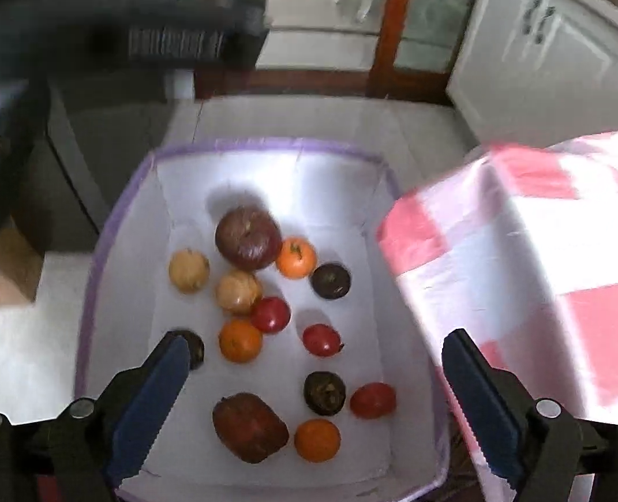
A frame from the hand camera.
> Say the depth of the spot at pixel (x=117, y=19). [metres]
It's roughly 0.062 m from the lens.
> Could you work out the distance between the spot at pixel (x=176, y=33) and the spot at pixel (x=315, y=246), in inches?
Straight line: 13.0 in.
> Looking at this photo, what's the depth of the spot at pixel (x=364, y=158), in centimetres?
33.8 cm, roughly.
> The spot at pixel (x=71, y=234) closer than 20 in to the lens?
No.
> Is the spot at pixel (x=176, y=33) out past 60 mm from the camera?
Yes.
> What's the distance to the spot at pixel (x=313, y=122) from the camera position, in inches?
50.7 in or so.
